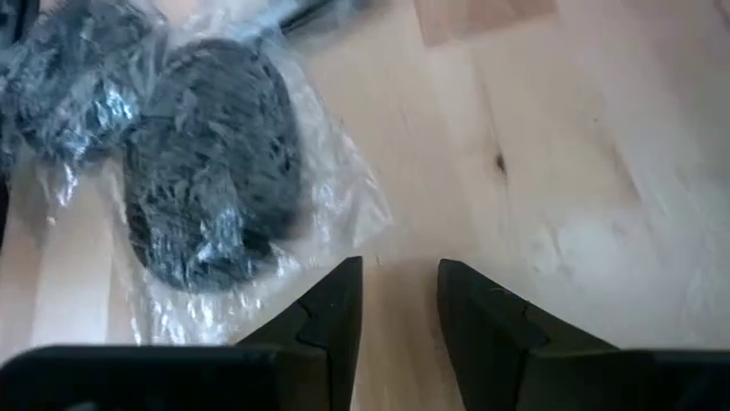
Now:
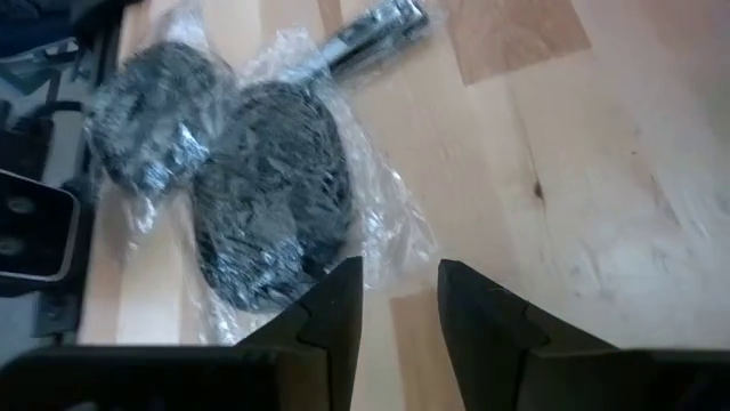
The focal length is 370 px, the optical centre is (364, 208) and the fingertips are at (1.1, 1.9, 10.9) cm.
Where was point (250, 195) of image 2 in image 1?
[187, 163]
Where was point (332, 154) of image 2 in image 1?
[279, 118]
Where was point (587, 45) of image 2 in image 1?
[555, 9]
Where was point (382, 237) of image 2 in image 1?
[332, 207]
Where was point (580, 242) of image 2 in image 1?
[540, 216]
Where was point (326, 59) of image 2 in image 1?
[277, 16]
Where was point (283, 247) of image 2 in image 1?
[223, 219]
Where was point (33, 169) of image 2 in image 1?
out of view
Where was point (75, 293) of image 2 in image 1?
out of view
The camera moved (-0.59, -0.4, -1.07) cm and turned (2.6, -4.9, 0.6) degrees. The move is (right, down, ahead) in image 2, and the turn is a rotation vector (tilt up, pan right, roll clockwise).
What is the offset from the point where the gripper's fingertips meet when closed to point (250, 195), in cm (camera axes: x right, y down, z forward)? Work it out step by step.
Match in image 1: (187, 163)
Lens distortion: small
With the camera's turn undone = (187, 163) rotated by (-2.6, 4.9, -0.6) degrees = (225, 183)
Disparity in x = 225 - 250 = -25 px
Pixels from centre = 225 - 364 = -139 px
Depth = (focal length · move right - pixels from centre · move ahead) / disparity = (370 · (-0.59) - (-139) · (-1.07)) / (-25) = (-218.3 - 148.73) / (-25) = -367.03 / (-25) = 14.7 cm
Right of the camera = (x - centre x) · depth / focal length = (250 - 364) · 14.7 / 370 = -4.5 cm
Down from the camera = (y - centre y) · depth / focal length = (195 - 208) · 14.7 / 370 = -0.5 cm
From the fingertips = (right, down, depth) - fingertips = (-4.5, -0.5, 14.7) - (1.1, 1.9, 10.9) = (-5.6, -2.4, 3.8) cm
Is that point where the fingertips would close? no
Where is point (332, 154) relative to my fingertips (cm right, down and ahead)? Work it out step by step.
Match in image 1: (279, 118)
Lens distortion: small
With the camera's turn undone = (279, 118) rotated by (-2.6, 4.9, -0.6) degrees = (312, 138)
Disparity in x = 312 - 332 = -20 px
Pixels from centre = 312 - 364 = -52 px
Depth = (focal length · move right - pixels from centre · move ahead) / disparity = (370 · (-0.59) - (-52) · (-1.07)) / (-20) = (-218.3 - 55.64) / (-20) = -273.94 / (-20) = 13.7 cm
Right of the camera = (x - centre x) · depth / focal length = (332 - 364) · 13.7 / 370 = -1.2 cm
Down from the camera = (y - centre y) · depth / focal length = (154 - 208) · 13.7 / 370 = -2.0 cm
From the fingertips = (right, down, depth) - fingertips = (-1.2, -2.0, 13.7) - (1.1, 1.9, 10.9) = (-2.3, -3.9, 2.8) cm
Is that point where the fingertips would close? no
